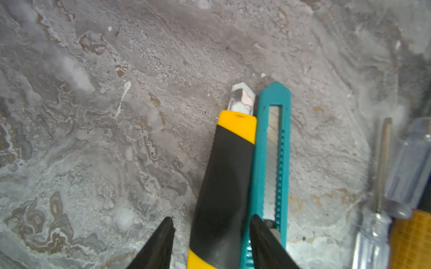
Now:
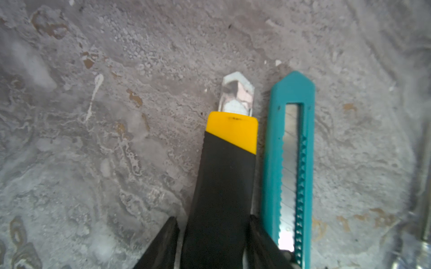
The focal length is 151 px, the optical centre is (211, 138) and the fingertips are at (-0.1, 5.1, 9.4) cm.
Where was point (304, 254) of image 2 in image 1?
[282, 221]
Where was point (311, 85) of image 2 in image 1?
[288, 92]
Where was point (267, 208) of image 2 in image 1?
[253, 184]
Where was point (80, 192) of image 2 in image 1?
[108, 173]
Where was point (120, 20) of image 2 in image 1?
[145, 42]
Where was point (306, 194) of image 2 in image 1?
[284, 173]
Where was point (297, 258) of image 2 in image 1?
[276, 225]
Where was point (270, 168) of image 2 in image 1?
[257, 153]
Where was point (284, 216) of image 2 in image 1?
[268, 192]
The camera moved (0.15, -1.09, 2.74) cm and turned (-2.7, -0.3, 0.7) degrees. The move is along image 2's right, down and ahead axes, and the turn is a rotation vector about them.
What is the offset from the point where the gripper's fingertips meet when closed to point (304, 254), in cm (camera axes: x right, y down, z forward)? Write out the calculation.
Same point in image 1: (282, 221)
Lens distortion: small
With the camera's turn undone = (282, 221) rotated by (2.7, 0.3, -0.7) degrees = (282, 211)
Parallax in y = 211 - 254 = -43 px
Pixels from centre = 211 - 138 = 73 px
Depth = (focal length · move down - pixels from centre · move ahead) / parallax = (151 · (-1.09) - 73 · 2.74) / (-43) = (-164.59 - 200.02) / (-43) = -364.61 / (-43) = 8.5 cm
Right of the camera ≈ 5.3 cm
Down from the camera ≈ 6.1 cm
From the fingertips = (right, down, depth) - fingertips = (5.3, 6.1, 8.5) - (-0.1, 5.1, 9.4) = (5.4, 1.0, -0.9) cm
Between the fingers? no
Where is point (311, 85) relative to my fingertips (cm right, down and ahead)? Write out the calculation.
Same point in image 1: (288, 92)
Lens distortion: small
With the camera's turn undone = (288, 92) rotated by (2.7, 0.3, -0.7) degrees = (290, 83)
Parallax in x = 290 - 311 = -21 px
Pixels from centre = 290 - 211 = 79 px
Depth = (focal length · move right - pixels from centre · move ahead) / parallax = (151 · 0.15 - 79 · 2.74) / (-21) = (22.65 - 216.46) / (-21) = -193.81 / (-21) = 9.2 cm
Right of the camera ≈ 6.1 cm
Down from the camera ≈ -3.0 cm
From the fingertips = (right, down, depth) - fingertips = (6.1, -3.0, 9.2) - (-0.1, 5.1, 9.4) = (6.2, -8.1, -0.2) cm
Between the fingers? no
